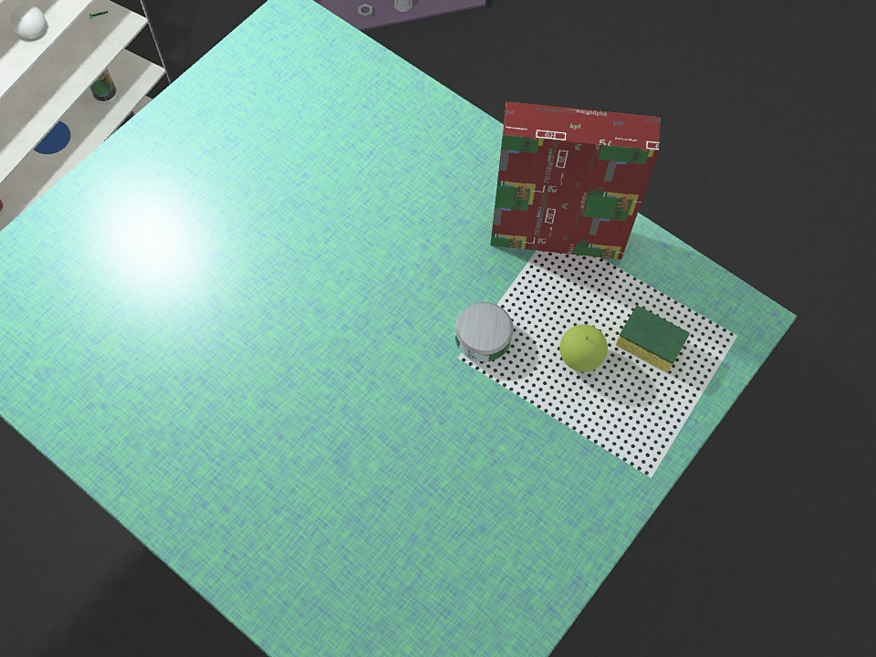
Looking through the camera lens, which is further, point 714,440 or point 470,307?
point 714,440

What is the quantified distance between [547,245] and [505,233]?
0.229ft

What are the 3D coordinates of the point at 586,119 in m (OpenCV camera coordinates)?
(0.195, -0.276, 1.347)

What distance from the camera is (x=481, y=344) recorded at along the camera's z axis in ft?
4.868

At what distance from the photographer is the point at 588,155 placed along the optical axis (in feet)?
4.440

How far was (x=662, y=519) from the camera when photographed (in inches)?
88.83

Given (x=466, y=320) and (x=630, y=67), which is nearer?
(x=466, y=320)

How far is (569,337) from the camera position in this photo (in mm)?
1467

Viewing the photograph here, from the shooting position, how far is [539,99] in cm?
274.6

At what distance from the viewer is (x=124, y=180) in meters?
1.641

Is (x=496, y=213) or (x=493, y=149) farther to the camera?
(x=493, y=149)

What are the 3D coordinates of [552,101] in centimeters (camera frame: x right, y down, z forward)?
(30.7, -60.9, 274.4)

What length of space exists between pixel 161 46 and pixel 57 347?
1.537 meters

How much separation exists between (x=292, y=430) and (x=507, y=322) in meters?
0.349

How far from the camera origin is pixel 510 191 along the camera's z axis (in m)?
1.451

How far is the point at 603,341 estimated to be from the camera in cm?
146.6

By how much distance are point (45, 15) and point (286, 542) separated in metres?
1.369
